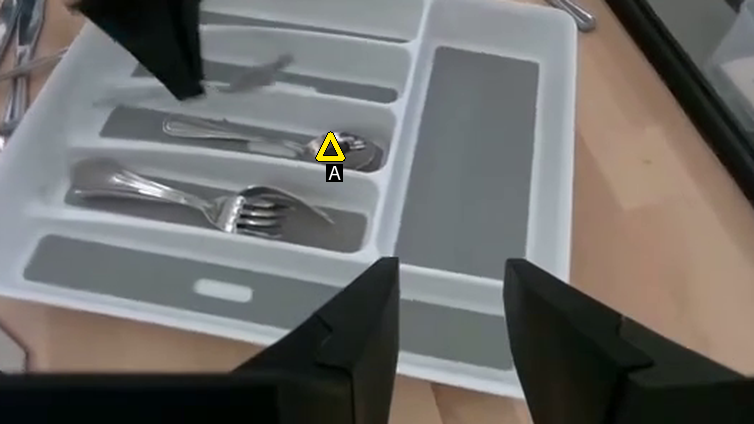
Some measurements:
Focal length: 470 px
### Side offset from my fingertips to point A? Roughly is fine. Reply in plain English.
The arm's lateral step to align the jaws with point A is 7 centimeters to the left.

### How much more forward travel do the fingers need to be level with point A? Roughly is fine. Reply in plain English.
For the fingertips to be even with point A, the arm must advance 26 centimeters.

